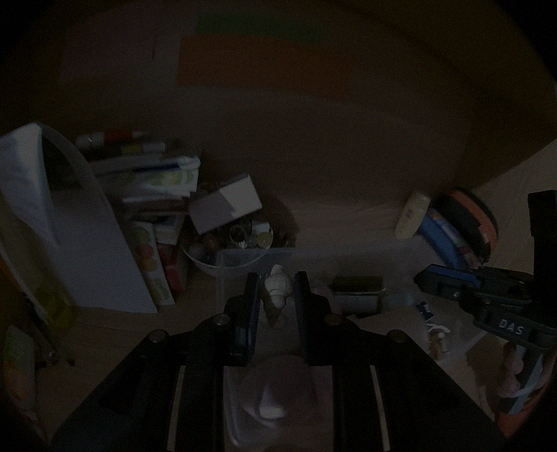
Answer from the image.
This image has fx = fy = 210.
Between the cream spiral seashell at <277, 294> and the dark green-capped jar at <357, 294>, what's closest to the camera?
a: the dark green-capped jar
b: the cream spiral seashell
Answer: b
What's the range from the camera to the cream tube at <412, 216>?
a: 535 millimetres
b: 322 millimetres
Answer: b
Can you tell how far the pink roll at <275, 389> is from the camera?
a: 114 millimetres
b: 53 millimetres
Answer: a
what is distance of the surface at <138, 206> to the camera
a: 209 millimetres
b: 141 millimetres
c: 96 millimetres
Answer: b
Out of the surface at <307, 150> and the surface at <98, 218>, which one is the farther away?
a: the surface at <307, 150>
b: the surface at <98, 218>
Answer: a
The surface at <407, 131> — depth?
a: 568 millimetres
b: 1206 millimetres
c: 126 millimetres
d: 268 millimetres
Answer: d
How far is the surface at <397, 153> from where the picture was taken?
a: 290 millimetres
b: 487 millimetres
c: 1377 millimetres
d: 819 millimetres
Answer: a
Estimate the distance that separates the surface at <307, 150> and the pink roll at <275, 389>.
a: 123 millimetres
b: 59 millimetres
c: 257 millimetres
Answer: c
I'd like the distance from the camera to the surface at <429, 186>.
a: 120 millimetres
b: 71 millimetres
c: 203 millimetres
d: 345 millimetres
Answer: d
